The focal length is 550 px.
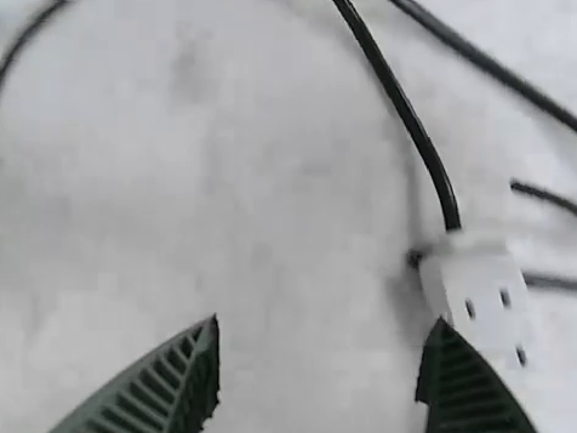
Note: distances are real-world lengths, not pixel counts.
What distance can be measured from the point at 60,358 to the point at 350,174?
0.124 meters

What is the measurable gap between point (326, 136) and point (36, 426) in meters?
0.148

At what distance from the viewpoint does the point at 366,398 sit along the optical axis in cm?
20.7

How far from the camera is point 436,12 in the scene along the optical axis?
199 mm

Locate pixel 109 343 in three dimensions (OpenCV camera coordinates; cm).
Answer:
(-6.4, 4.6, 19.2)

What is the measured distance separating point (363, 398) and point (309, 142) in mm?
97

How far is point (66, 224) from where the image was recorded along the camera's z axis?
0.183 metres

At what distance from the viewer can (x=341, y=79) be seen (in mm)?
195

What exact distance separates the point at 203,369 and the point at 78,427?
0.098 feet

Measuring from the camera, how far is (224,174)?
0.622ft

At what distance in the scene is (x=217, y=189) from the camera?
0.190 m

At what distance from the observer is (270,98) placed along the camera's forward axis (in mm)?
190

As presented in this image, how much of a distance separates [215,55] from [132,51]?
0.027 metres

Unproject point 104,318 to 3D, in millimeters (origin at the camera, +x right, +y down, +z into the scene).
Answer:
(-65, 36, 191)

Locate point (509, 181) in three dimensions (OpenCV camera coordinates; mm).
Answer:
(82, -13, 213)

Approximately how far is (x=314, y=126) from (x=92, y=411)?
127mm

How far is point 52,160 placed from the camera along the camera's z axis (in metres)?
0.180

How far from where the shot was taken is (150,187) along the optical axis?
186 mm
